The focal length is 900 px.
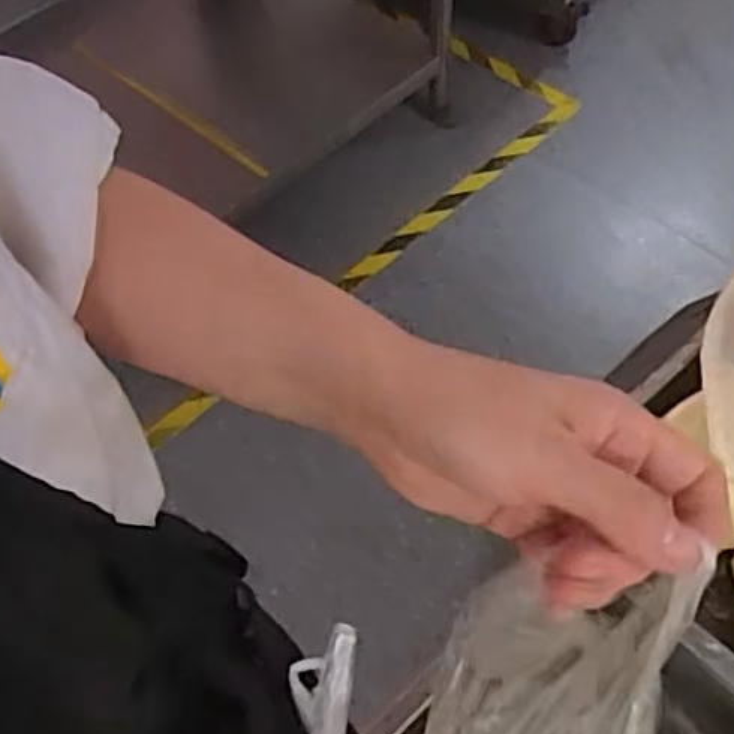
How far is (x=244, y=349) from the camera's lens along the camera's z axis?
1.260 feet

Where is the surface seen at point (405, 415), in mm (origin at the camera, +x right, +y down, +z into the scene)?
(14, 17, 335)

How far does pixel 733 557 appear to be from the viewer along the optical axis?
1.837ft

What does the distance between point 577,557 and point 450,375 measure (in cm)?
7.7

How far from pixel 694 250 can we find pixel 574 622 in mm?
1760

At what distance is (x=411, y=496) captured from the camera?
369 millimetres

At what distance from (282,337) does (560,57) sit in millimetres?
2398

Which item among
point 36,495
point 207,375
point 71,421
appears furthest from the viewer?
point 207,375

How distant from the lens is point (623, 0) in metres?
2.514

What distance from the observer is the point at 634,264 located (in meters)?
2.047

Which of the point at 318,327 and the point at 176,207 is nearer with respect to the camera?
the point at 318,327

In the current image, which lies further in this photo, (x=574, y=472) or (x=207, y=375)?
(x=207, y=375)

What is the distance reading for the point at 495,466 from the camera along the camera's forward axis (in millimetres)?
328

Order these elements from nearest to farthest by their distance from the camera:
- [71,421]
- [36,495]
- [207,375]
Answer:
[36,495] → [71,421] → [207,375]

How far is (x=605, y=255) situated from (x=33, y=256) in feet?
6.102

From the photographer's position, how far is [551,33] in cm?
244.3

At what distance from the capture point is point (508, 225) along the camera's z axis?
209.2 centimetres

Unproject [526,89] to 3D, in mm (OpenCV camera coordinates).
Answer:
(405, -706, 2264)

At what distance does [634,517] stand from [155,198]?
24.6 cm

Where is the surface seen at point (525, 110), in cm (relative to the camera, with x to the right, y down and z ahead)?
(39.7, -64.7, 225.0)

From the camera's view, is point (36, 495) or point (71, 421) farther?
point (71, 421)

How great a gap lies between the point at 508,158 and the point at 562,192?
7.15 inches

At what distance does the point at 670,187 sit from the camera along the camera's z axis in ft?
6.928
